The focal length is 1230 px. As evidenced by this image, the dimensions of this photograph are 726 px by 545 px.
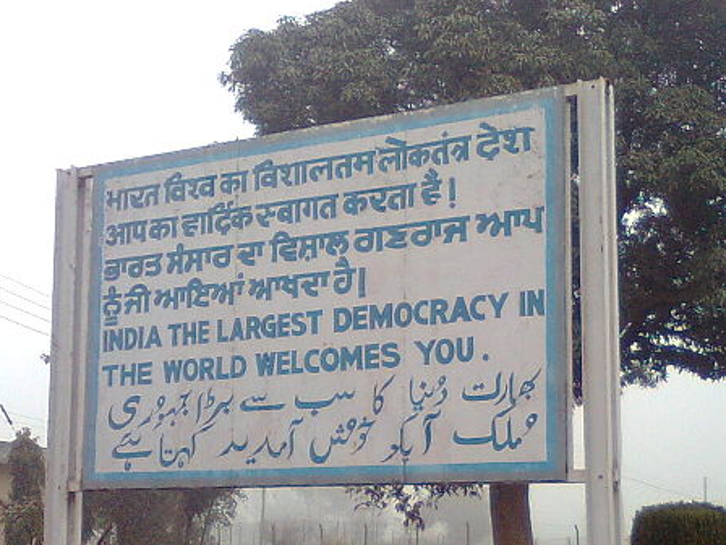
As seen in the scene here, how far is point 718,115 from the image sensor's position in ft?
55.8

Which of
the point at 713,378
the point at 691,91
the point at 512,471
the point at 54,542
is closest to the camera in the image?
the point at 512,471

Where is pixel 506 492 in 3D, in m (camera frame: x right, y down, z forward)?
(2.34, 3.59, 19.85)

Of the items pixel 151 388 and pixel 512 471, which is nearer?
pixel 512 471

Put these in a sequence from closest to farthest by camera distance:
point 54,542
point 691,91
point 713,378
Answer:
point 54,542, point 691,91, point 713,378

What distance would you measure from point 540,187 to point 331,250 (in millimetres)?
1429

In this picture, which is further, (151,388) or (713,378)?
(713,378)

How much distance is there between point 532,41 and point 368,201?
10.3 meters

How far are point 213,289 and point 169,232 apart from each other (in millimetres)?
578

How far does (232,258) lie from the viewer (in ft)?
25.9

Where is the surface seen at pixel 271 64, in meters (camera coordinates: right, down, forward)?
(-1.35, -3.09, 18.76)

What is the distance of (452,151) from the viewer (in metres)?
7.09

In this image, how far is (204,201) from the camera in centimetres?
815

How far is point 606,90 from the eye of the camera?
6.70m

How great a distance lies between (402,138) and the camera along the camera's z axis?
7331mm

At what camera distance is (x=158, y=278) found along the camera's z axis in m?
8.19

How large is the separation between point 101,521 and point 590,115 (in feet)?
75.1

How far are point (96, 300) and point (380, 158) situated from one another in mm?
2292

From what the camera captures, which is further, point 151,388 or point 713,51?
point 713,51

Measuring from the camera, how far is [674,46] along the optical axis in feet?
60.3

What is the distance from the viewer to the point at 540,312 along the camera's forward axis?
652 cm

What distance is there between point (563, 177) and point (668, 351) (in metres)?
14.0

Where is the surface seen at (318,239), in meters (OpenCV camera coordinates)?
(-0.27, -0.20, 7.56)
